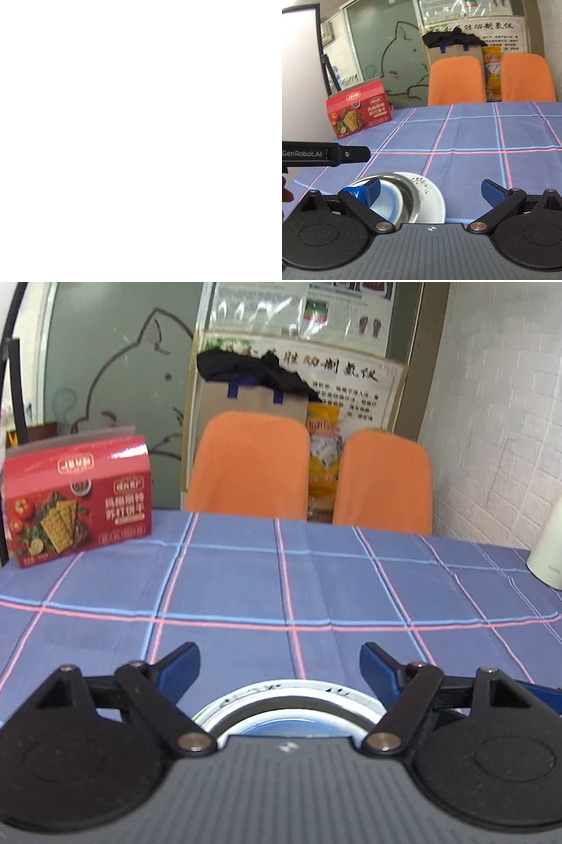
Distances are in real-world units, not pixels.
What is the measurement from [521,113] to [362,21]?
1775 millimetres

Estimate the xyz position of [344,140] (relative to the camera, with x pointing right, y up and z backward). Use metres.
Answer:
(-0.278, 0.001, -0.534)

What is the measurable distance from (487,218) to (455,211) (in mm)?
171

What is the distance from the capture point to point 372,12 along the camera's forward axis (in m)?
1.219

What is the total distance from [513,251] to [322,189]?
400mm

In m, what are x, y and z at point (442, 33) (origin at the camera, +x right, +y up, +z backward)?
(0.145, 0.845, -1.063)

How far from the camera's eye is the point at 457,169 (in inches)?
11.40

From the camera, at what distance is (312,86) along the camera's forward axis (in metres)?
0.603

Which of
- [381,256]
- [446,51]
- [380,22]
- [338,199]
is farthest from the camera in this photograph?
[380,22]

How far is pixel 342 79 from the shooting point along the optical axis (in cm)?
182.9

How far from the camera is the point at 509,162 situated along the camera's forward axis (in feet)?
0.876

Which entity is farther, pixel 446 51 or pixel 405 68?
pixel 405 68

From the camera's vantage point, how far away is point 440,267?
0.036 meters

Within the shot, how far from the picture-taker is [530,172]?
0.231 meters

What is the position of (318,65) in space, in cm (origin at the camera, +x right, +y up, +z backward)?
(-51.0, 35.6, -59.9)

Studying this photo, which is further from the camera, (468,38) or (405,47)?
(405,47)

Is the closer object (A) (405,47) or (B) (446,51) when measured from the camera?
(B) (446,51)

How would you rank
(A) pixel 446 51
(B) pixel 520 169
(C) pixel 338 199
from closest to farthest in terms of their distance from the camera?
1. (C) pixel 338 199
2. (B) pixel 520 169
3. (A) pixel 446 51

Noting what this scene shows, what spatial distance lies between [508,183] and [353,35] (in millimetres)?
1970

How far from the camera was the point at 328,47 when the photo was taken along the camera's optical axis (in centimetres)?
160.8

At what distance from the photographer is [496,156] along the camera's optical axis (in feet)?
0.958

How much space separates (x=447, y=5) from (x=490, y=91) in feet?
2.783

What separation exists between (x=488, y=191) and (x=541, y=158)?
225 mm
